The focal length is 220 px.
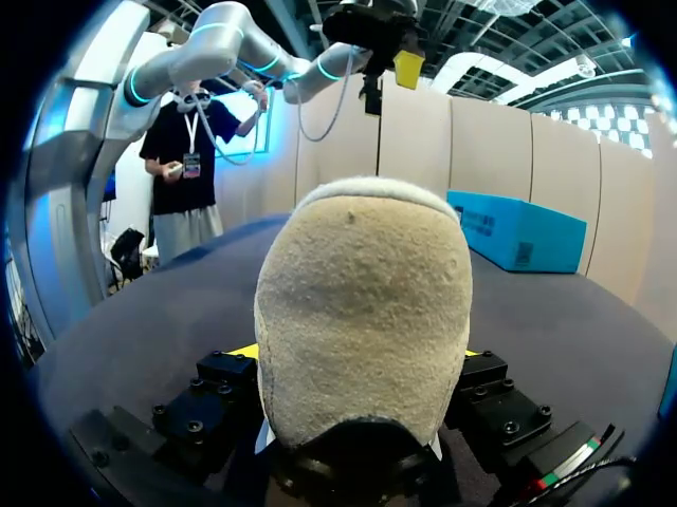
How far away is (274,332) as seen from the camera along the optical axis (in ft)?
0.200

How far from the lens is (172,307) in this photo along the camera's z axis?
7.24 inches

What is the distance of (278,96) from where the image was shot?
1.560 m

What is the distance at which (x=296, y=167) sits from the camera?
1833mm

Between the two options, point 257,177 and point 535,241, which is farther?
point 257,177

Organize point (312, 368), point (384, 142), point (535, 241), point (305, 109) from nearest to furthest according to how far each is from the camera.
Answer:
point (312, 368) → point (535, 241) → point (384, 142) → point (305, 109)

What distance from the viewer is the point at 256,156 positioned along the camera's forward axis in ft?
5.700

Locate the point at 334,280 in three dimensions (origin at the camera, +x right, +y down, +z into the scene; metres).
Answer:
(-0.005, 0.005, 0.058)

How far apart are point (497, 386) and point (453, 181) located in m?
2.007

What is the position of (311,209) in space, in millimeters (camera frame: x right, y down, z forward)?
(-12, -15, 63)

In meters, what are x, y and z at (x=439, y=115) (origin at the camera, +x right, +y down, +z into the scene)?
(0.744, -1.247, 1.524)

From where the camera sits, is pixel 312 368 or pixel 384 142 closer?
pixel 312 368

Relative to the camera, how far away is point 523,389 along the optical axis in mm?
111

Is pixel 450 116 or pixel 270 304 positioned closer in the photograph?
pixel 270 304

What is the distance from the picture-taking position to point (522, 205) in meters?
0.317

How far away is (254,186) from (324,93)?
1.055 meters

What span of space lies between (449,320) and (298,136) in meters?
2.065

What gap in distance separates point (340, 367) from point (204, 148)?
1123 millimetres

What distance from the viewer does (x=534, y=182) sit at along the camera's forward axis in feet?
4.622

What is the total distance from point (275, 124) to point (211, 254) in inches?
72.25

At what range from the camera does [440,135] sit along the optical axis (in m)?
1.590

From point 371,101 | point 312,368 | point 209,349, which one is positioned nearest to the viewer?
point 312,368

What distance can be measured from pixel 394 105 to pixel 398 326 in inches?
71.41
